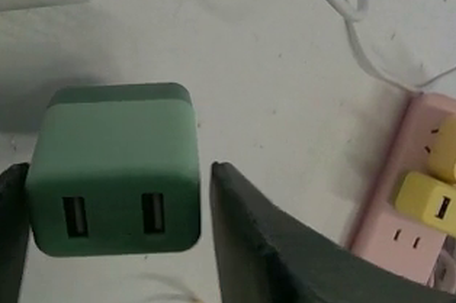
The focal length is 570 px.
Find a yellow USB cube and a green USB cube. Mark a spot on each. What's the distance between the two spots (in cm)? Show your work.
Yellow USB cube: pixel (450, 209), depth ≈ 30.7 cm
Green USB cube: pixel (114, 171), depth ≈ 11.9 cm
Gap in the image plane ≈ 17.9 cm
Depth gap = 30.7 - 11.9 = 18.8 cm
Distance = √(gap in the image plane² + depth gap²) = √(17.9² + 18.8²) = 26.0 cm
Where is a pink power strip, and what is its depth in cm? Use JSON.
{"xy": [392, 241], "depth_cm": 35.0}
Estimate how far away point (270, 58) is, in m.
0.252
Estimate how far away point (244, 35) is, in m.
0.235
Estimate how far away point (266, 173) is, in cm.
27.8
